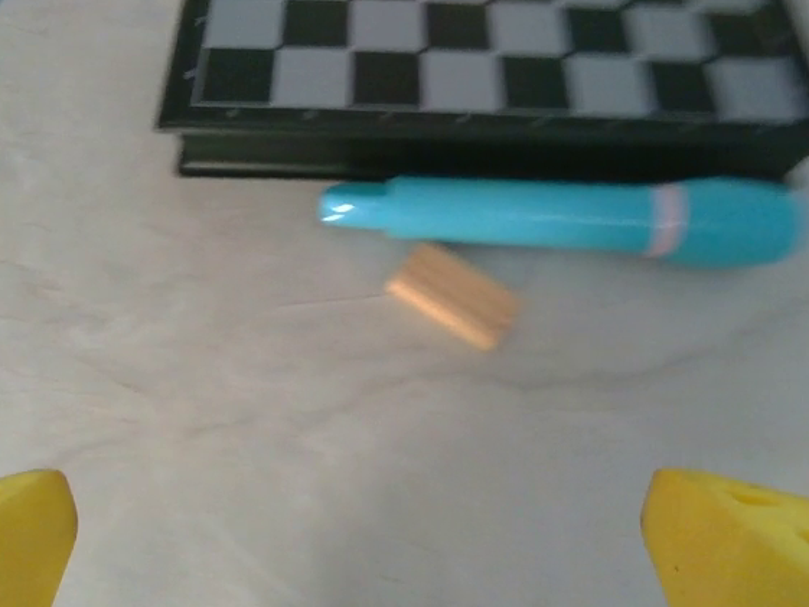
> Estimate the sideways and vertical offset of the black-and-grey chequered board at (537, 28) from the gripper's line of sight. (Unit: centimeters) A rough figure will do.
Move the gripper 10 centimeters to the right and 7 centimeters up.
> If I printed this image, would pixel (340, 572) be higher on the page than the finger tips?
No.
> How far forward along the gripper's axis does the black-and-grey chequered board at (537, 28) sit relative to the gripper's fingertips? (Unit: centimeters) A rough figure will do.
The black-and-grey chequered board at (537, 28): 28 centimeters.
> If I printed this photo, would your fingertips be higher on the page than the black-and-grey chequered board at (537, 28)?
No.
